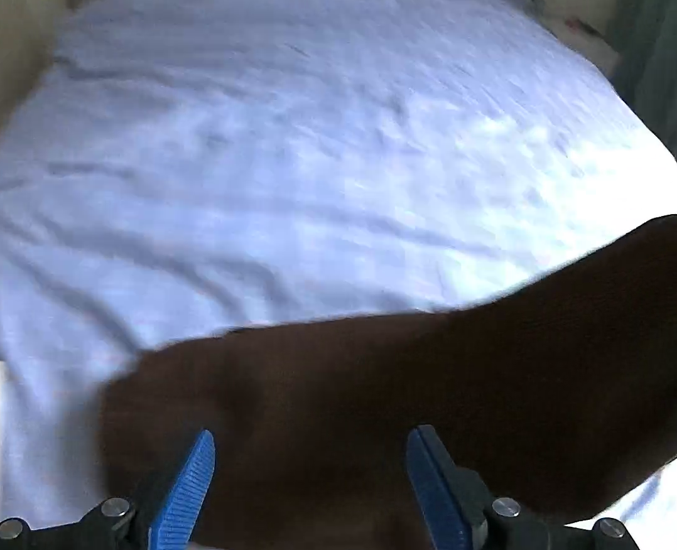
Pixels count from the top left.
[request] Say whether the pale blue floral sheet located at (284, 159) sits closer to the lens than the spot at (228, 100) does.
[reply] Yes
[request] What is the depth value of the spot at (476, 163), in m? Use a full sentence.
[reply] Along the camera's viewing axis, the spot at (476, 163) is 0.452 metres out.
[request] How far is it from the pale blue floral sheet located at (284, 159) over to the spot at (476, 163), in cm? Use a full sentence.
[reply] Measured in 3D, the distance from the pale blue floral sheet located at (284, 159) to the spot at (476, 163) is 23.4 centimetres.
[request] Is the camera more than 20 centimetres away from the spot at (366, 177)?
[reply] Yes
